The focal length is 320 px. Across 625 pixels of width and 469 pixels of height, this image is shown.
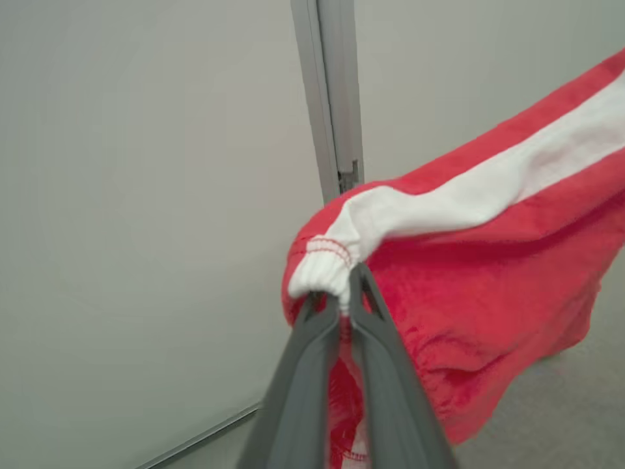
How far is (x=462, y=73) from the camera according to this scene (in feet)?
1.563

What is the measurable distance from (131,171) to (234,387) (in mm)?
391

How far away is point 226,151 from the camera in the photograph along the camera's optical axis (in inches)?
14.93

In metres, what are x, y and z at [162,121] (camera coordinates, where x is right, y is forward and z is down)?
(-0.148, 0.338, -0.112)

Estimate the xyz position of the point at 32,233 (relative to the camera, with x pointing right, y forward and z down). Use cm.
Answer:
(-26.6, 32.7, -0.1)

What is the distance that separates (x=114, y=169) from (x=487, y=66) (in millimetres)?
544

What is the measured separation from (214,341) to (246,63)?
1.228ft

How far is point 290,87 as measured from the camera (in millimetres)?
381

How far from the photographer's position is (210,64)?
0.336m

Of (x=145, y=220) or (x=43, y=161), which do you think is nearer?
(x=43, y=161)

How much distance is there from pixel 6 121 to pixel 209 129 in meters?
0.163

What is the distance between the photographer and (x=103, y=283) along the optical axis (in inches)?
14.87

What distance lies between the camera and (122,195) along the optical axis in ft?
1.149

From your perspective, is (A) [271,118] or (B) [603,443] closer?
(B) [603,443]

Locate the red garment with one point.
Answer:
(487,292)

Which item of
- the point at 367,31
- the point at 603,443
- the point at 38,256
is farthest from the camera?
the point at 367,31

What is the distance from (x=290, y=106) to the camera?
390 millimetres

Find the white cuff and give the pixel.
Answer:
[323,272]

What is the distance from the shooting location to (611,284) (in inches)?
16.40
